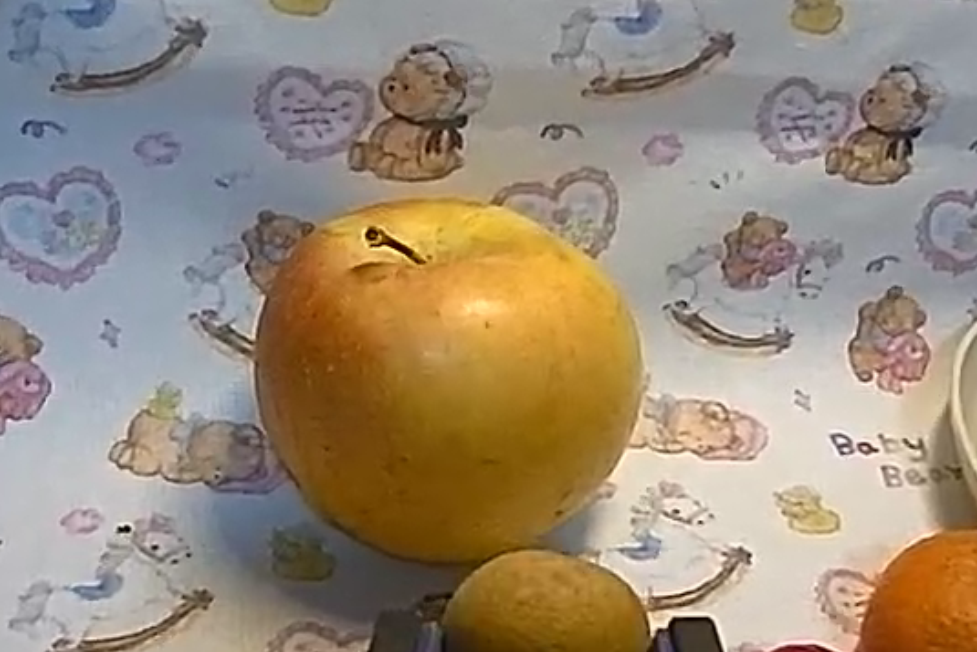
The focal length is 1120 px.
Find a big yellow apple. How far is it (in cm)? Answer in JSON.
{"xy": [441, 353], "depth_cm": 22.4}
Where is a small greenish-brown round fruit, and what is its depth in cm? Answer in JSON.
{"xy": [541, 634], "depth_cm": 12.1}
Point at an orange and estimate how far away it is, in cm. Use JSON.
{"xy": [968, 625], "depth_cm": 21.5}
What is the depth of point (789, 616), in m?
0.261
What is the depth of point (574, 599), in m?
0.123
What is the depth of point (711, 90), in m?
0.288
